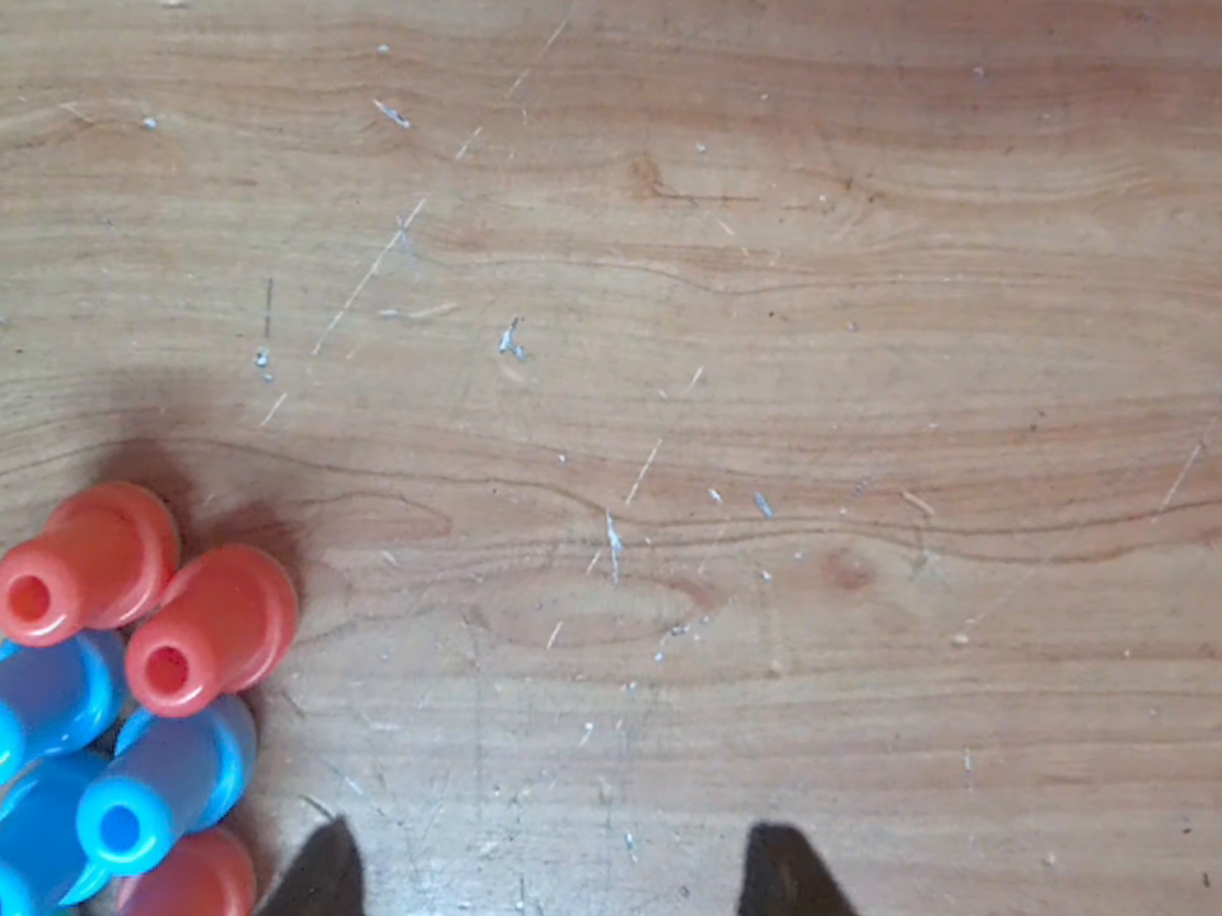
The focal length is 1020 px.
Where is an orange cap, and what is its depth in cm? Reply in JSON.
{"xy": [88, 576], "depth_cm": 18.3}
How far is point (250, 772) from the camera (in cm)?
20.5
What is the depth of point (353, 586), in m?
0.21
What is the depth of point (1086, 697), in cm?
20.1
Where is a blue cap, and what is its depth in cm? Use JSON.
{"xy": [179, 771], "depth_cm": 18.6}
